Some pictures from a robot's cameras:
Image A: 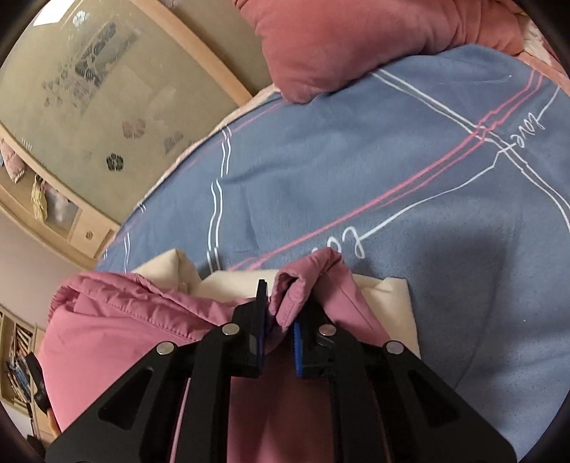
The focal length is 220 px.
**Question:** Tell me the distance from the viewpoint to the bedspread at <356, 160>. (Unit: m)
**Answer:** 0.210m

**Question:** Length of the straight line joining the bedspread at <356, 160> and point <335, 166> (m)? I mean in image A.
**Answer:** 0.024m

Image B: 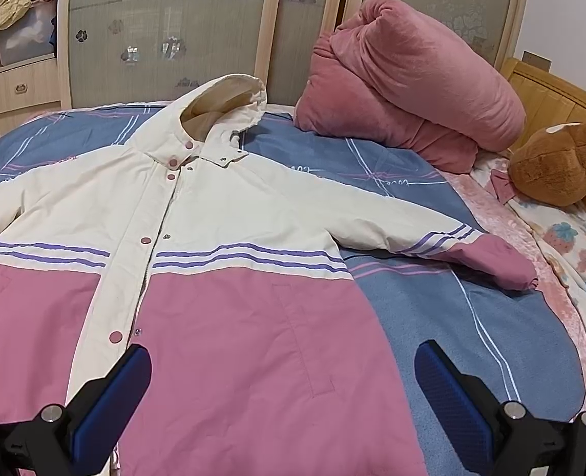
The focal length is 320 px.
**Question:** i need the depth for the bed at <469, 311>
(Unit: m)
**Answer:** 0.409m

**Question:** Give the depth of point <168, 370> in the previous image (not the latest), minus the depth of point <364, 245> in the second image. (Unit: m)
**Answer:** -0.412m

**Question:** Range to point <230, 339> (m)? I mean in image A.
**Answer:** 0.069m

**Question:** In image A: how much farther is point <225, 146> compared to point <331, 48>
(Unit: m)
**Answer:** 0.180m

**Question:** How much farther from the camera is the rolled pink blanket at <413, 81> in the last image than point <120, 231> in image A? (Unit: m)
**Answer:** 0.102m

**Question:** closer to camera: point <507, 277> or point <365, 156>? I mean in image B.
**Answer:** point <507, 277>

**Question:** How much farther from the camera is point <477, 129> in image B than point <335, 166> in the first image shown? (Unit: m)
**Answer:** 0.582m

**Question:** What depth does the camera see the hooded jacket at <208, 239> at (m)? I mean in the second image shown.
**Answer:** 0.425m

